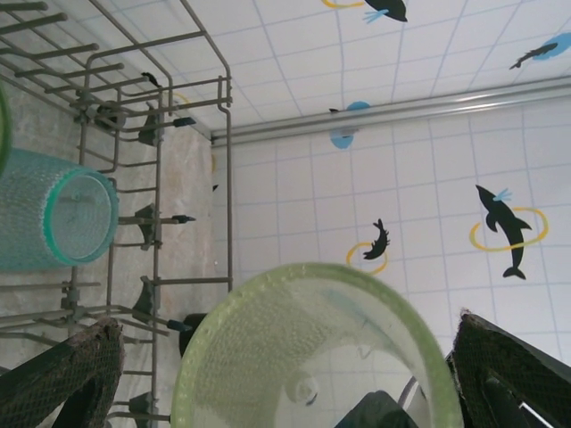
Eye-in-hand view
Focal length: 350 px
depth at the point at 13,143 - 30cm.
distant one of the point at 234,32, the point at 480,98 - The point at 480,98.
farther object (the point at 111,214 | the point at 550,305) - The point at 550,305.
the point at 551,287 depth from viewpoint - 63cm.
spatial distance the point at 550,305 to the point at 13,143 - 82cm.
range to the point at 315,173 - 74cm.
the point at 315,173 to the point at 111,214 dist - 57cm.
